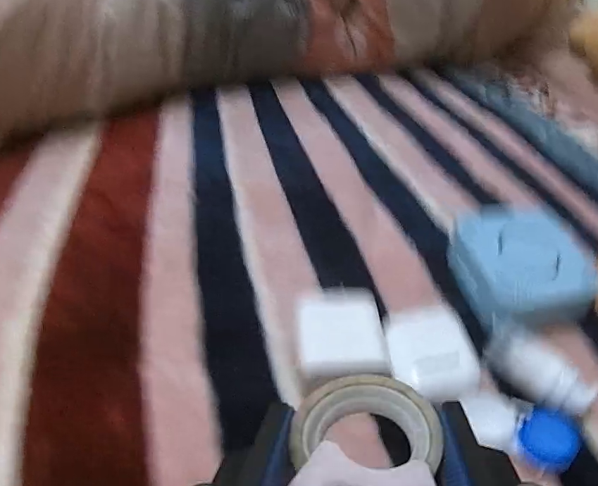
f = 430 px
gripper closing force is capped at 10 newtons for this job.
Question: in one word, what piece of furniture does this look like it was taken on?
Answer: bed

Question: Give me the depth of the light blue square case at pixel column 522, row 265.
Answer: Around 8.9 inches.

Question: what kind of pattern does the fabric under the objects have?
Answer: wide coloured stripes

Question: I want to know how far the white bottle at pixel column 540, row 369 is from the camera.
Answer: Around 6.8 inches.

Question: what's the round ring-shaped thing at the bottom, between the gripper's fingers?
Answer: it looks like a roll of tape.

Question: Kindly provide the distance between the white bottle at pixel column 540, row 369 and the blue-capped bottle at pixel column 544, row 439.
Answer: The distance is about 1.3 inches.

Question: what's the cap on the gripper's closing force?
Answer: the closing force is capped at 10 newtons.

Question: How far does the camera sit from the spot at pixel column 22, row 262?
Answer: 10.9 inches from the camera.

